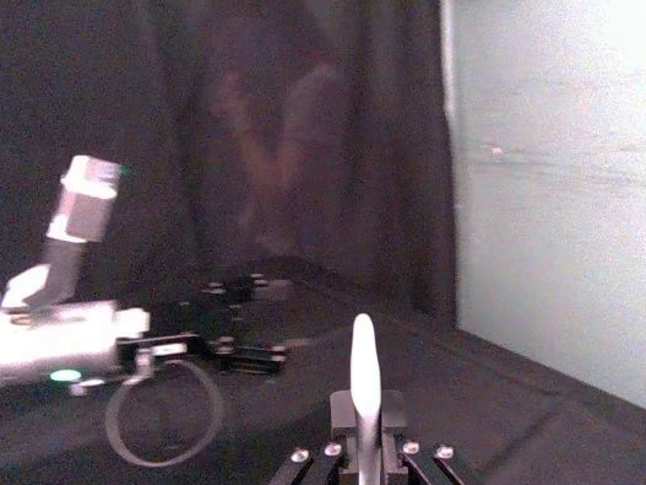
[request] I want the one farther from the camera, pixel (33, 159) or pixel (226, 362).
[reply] Pixel (33, 159).
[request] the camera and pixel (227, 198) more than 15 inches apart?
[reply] Yes.
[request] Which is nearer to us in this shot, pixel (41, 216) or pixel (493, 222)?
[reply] Pixel (41, 216).
